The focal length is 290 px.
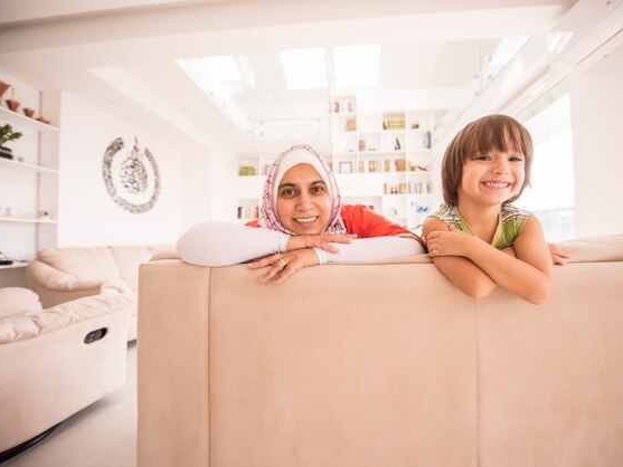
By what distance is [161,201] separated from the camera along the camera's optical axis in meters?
5.26

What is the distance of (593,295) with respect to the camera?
0.72 metres

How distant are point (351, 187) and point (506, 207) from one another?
5.34 m

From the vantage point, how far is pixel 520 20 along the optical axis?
2468 mm

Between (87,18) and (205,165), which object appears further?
(205,165)

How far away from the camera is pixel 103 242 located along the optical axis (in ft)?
13.4

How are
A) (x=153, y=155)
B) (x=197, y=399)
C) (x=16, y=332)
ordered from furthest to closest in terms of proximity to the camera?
(x=153, y=155) → (x=16, y=332) → (x=197, y=399)

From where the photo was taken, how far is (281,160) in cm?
120

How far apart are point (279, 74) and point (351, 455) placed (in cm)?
648

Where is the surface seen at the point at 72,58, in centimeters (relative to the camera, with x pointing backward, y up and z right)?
(-296, 174, -237)

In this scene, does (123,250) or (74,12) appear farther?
(123,250)

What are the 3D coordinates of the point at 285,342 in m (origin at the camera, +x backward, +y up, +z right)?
(-0.78, -0.29, -0.07)

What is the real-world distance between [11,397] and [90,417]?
485 mm

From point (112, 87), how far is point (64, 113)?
0.68m

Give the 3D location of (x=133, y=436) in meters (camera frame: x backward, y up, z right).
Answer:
(-1.43, -0.98, -0.85)

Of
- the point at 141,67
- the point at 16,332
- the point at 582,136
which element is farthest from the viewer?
the point at 141,67

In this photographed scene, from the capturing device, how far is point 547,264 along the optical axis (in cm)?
71

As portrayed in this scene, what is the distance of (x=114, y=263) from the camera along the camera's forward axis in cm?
361

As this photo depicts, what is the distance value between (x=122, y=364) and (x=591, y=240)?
91.2 inches

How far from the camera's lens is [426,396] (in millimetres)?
741

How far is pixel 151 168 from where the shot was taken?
5.00 metres

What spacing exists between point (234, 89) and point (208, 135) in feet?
4.51
